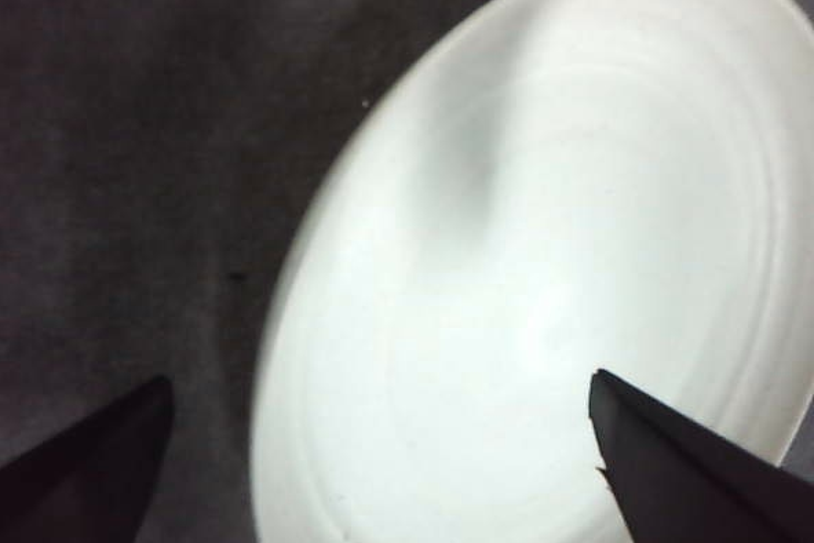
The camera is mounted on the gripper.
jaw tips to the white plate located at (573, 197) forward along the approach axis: 2.5 in
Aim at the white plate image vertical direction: up
